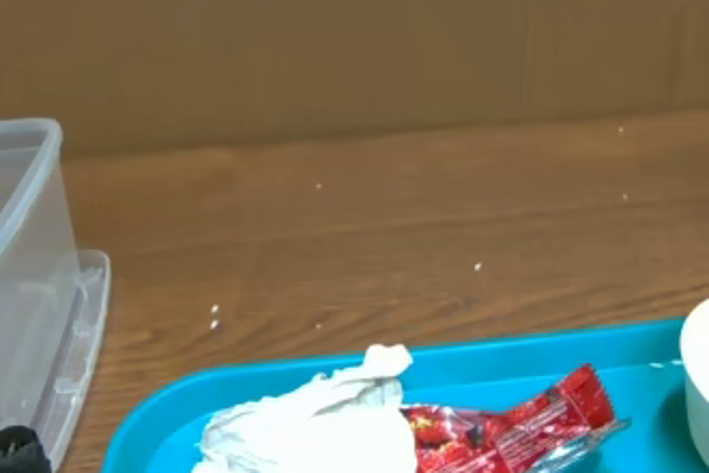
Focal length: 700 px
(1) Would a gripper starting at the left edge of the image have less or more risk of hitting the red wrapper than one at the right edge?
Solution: less
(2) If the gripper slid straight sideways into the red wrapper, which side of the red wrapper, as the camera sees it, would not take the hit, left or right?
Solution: right
